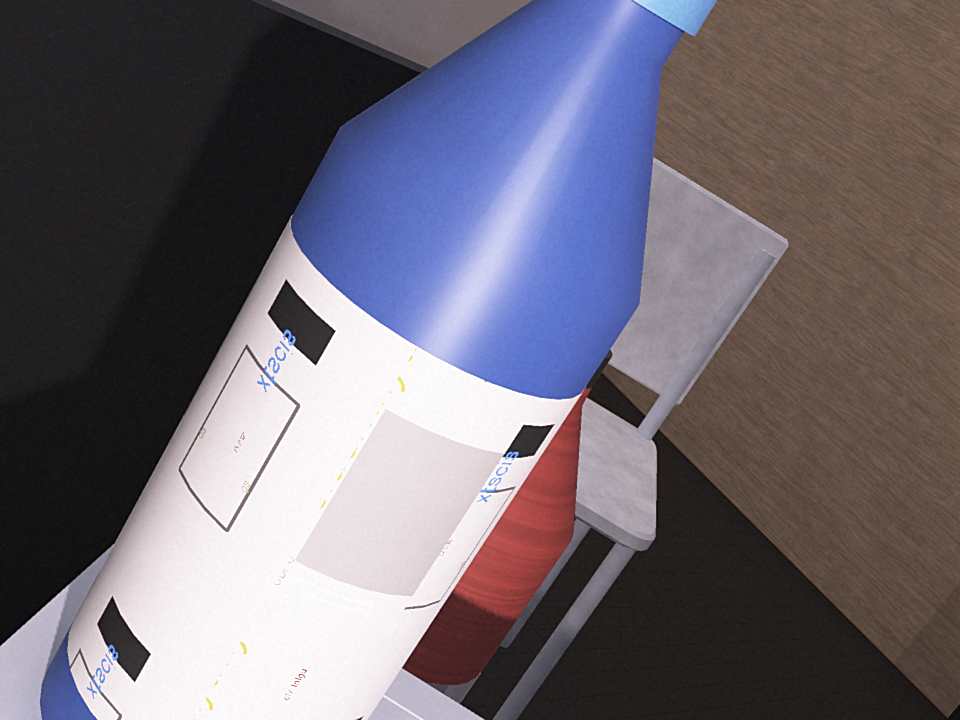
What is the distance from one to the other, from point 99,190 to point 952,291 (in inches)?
117.04

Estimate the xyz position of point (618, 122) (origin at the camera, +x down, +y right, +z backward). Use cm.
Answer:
(-4.2, 2.4, -22.5)

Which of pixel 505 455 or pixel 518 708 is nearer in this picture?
pixel 505 455

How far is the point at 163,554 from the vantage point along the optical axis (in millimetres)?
248

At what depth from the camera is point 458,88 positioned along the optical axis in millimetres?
225

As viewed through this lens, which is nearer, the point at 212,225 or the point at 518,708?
the point at 212,225

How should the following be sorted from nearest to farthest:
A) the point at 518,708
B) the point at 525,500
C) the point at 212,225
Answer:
the point at 525,500, the point at 212,225, the point at 518,708

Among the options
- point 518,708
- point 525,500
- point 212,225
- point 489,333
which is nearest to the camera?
point 489,333

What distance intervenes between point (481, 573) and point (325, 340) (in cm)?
31.5

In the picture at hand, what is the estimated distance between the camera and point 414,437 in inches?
8.97

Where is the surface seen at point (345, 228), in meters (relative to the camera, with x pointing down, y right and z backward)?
(-0.023, -0.024, -0.225)

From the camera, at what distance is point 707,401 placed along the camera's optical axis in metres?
3.70

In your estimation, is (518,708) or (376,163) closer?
(376,163)

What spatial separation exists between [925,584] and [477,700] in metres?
1.56

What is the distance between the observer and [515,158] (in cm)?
21.8

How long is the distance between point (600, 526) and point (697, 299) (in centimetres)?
47.5

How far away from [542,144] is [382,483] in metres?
0.07

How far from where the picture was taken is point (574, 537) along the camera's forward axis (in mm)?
2155

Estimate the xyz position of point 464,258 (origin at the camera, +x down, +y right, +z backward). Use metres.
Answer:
(-0.017, -0.003, -0.216)

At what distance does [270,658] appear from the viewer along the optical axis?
0.24 meters

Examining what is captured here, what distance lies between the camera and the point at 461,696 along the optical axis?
22.51 inches

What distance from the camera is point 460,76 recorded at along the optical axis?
8.91 inches
